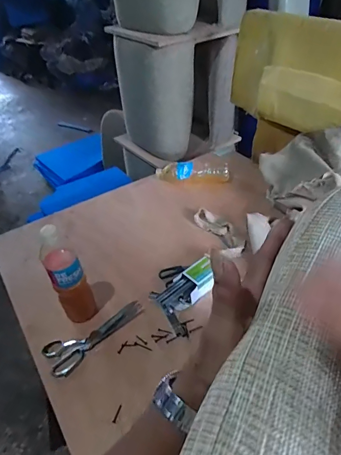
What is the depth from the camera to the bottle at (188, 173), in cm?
132.5
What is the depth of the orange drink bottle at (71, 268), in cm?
82.1
